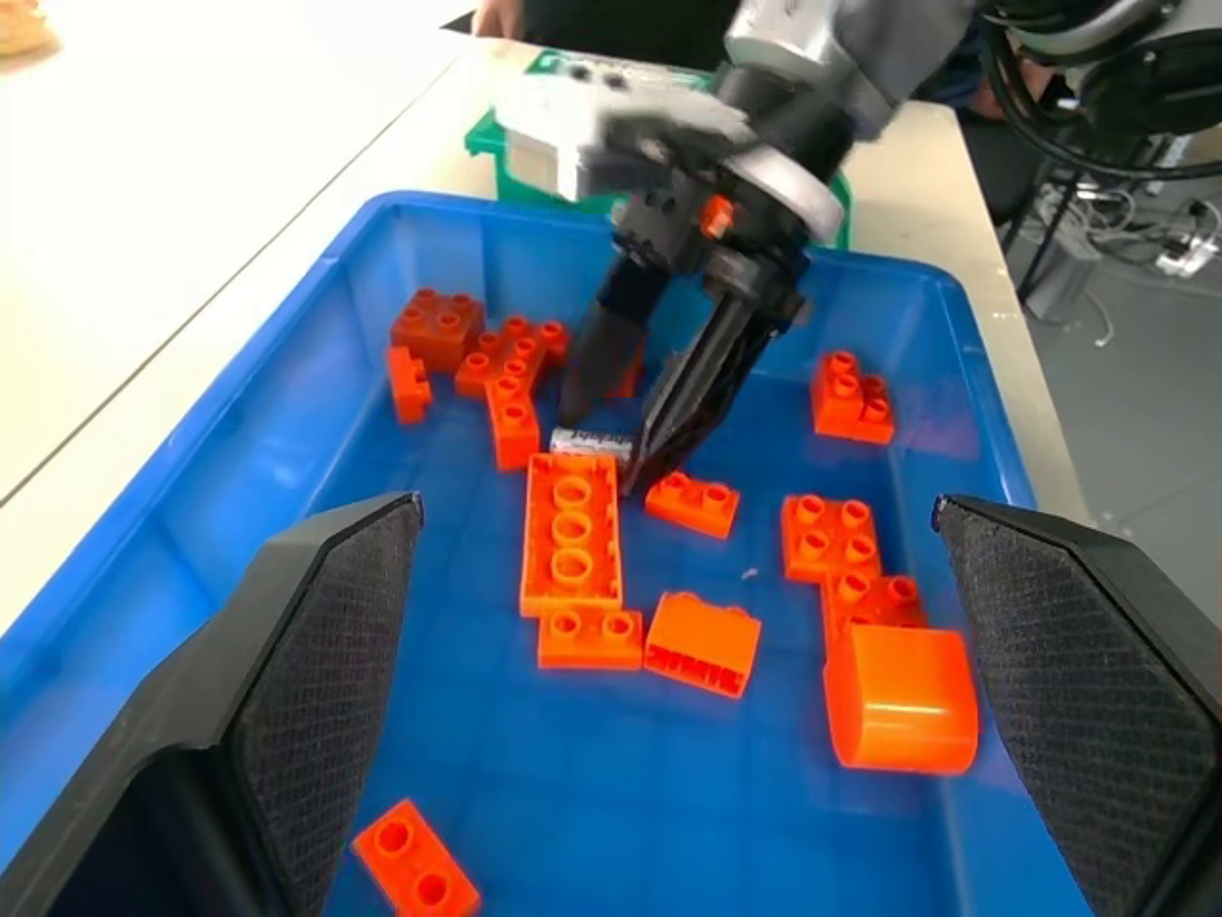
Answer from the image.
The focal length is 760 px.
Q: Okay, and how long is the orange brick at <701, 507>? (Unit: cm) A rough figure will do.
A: 3
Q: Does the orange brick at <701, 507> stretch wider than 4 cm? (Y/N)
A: N
